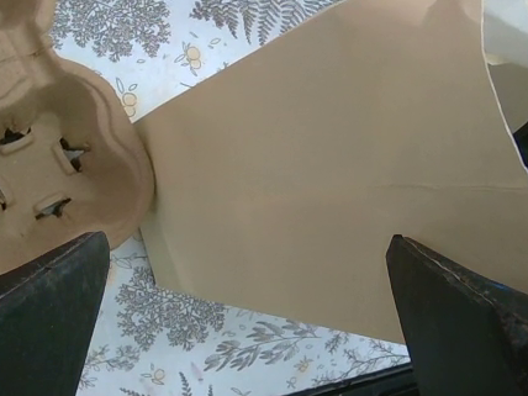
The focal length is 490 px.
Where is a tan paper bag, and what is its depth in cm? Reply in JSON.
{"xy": [357, 132], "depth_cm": 15.0}
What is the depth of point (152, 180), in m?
0.272
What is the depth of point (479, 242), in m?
0.129
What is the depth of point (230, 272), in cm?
24.2
